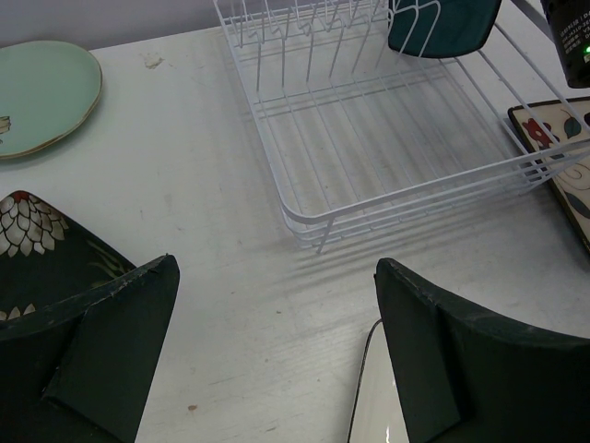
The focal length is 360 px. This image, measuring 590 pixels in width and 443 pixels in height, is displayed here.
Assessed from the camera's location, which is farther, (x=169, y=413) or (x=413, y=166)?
(x=413, y=166)

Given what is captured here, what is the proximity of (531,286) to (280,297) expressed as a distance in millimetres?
240

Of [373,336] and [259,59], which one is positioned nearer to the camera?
[373,336]

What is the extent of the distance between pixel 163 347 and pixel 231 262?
0.320 feet

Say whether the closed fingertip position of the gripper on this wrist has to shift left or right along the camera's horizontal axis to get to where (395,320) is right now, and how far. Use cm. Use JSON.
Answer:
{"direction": "right", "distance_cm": 4.2}

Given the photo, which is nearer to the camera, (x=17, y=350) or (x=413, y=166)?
(x=17, y=350)

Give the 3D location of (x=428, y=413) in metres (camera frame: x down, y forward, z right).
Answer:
(0.049, 0.094, 0.037)

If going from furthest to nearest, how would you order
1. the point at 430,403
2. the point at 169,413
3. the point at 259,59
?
the point at 259,59 > the point at 169,413 > the point at 430,403

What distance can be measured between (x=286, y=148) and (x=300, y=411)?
10.76 inches

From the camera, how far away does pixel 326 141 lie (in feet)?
1.40

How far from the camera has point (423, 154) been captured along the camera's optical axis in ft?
1.37

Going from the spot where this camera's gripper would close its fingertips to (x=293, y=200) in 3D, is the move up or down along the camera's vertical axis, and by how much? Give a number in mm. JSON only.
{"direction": "up", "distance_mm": 43}

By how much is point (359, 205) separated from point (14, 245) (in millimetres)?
338

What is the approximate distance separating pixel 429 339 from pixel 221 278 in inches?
10.82

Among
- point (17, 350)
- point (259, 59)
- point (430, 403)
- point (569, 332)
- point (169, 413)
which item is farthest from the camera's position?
point (259, 59)

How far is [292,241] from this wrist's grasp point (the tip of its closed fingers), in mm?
217

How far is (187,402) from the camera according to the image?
29.8cm

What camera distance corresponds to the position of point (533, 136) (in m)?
0.41

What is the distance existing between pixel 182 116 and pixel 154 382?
30.3 centimetres

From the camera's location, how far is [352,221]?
361mm

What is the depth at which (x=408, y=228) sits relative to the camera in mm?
372

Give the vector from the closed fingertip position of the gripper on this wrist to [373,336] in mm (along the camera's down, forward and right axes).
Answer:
(75, 147, 76)

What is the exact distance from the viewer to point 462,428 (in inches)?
3.10

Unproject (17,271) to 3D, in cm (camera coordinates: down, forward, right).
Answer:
(4.5, 34.3, -26.0)

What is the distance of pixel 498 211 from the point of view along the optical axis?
1.252ft

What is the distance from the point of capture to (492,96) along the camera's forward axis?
462mm

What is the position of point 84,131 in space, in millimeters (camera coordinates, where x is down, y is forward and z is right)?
(-114, 436, -248)
